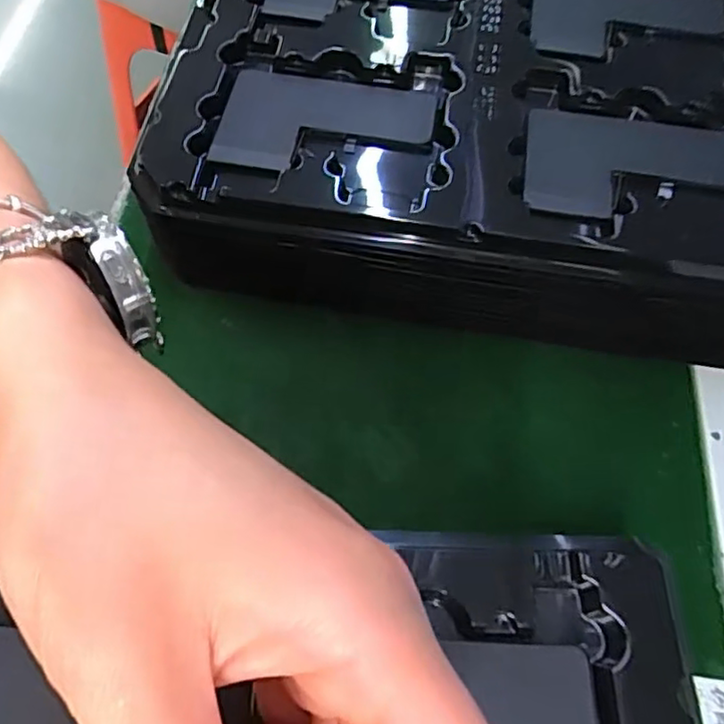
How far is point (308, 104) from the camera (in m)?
0.292
